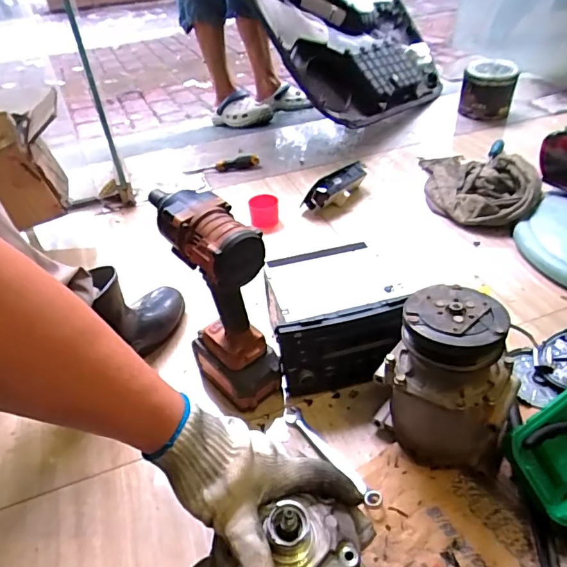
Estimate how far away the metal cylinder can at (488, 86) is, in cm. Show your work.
Opposite edges: (488, 58), (488, 121)
Physical span parallel to the image plane ≈ 20.5 cm
Span in the image = 121 − 58 = 63 px
Focal length ≈ 460 px
Depth = focal length × physical span ÷ span in the image = 460 × 20.5 ÷ 63 = 149.7 cm
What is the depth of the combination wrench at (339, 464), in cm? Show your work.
Opposite edges: (284, 410), (380, 507)
Physical span parallel to the image plane ≈ 16.8 cm
Span in the image = √((380 − 284)² + (507 − 410)²) = 136 px
Depth = focal length × physical span ÷ span in the image = 460 × 16.8 ÷ 136 = 56.8 cm
